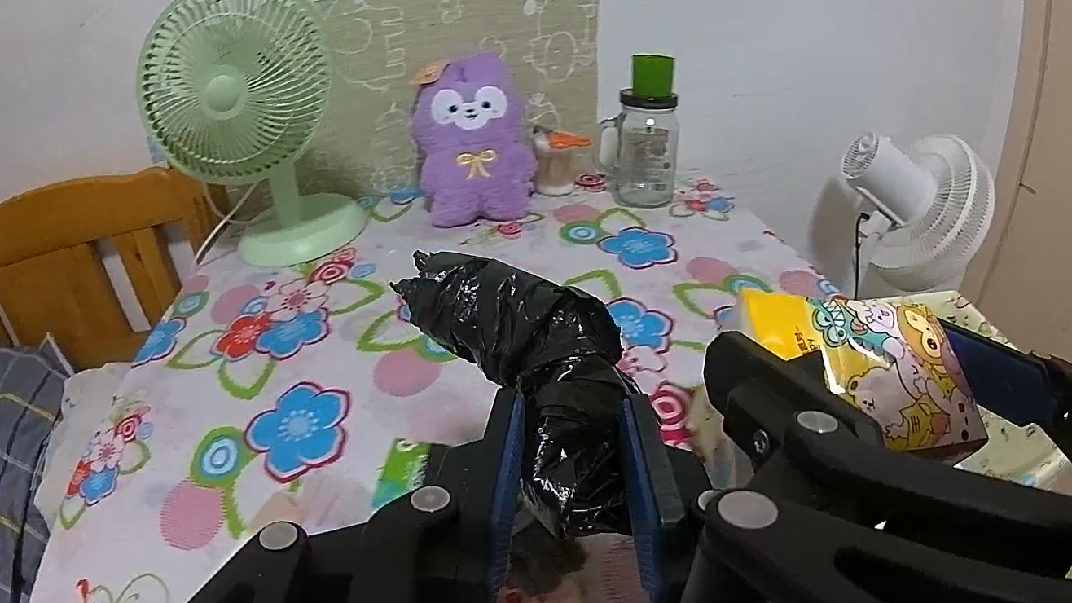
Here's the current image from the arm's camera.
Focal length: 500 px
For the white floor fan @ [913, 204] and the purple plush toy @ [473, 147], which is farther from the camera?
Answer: white floor fan
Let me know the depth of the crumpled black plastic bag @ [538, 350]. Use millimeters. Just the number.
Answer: 125
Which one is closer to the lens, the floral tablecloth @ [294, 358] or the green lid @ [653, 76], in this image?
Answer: floral tablecloth
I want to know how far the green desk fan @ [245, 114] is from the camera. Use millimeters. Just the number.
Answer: 383
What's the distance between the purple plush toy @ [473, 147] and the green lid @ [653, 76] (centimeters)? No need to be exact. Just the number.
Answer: 23
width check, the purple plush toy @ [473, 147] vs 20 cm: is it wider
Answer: no
